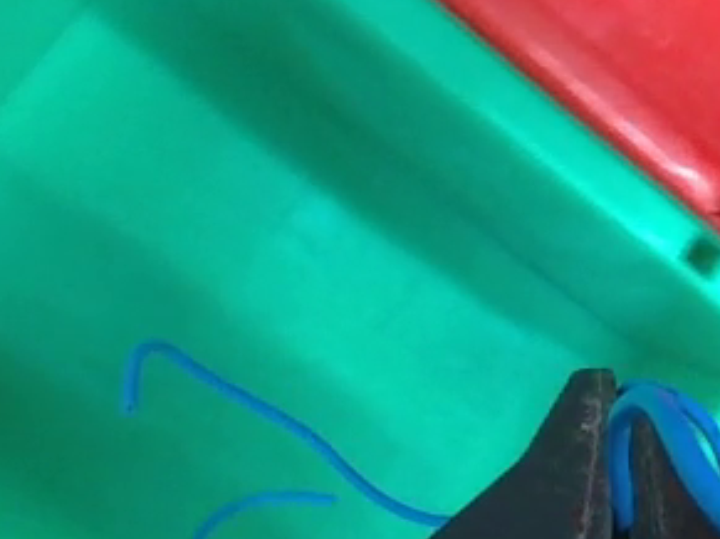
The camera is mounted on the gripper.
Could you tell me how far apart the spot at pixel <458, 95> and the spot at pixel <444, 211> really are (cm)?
about 7.8 centimetres

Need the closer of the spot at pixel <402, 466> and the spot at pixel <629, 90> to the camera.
the spot at pixel <629, 90>

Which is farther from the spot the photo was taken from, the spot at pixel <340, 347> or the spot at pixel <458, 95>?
the spot at pixel <340, 347>

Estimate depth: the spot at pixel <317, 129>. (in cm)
about 24.3 centimetres

